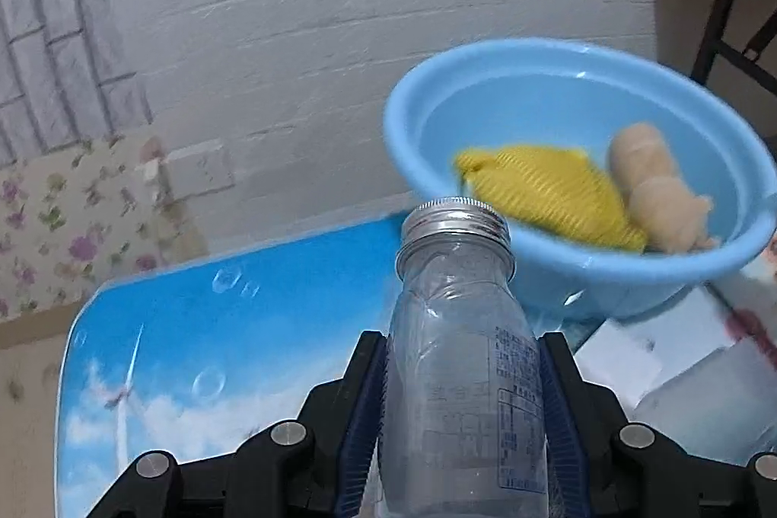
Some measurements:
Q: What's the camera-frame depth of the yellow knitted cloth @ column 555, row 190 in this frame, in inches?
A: 8.2
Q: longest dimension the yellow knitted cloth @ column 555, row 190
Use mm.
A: 93
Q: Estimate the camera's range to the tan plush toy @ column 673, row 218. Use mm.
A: 228
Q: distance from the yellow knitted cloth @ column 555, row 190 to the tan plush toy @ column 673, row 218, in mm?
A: 73
